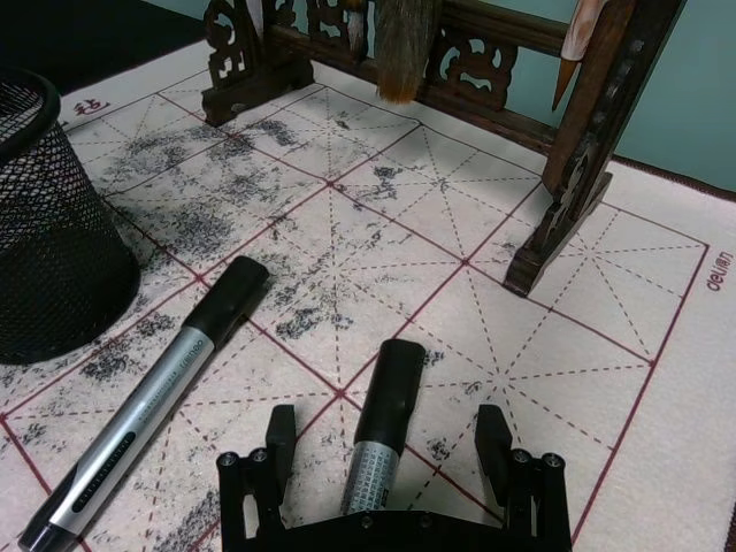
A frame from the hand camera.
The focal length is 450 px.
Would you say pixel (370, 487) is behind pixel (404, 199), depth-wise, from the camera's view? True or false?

False

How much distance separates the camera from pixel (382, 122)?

33.8 cm

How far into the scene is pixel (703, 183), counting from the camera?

28.4 cm

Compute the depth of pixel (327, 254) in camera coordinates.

24.6 cm

